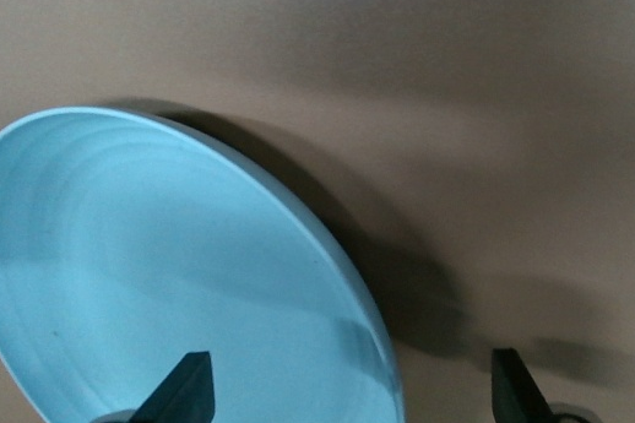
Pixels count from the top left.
The arm's lateral step to align the jaws with the light blue plate at pixel x=146, y=248 is 8.8cm left.
The approach depth from the fingertips to the light blue plate at pixel x=146, y=248 is about 3.6cm.
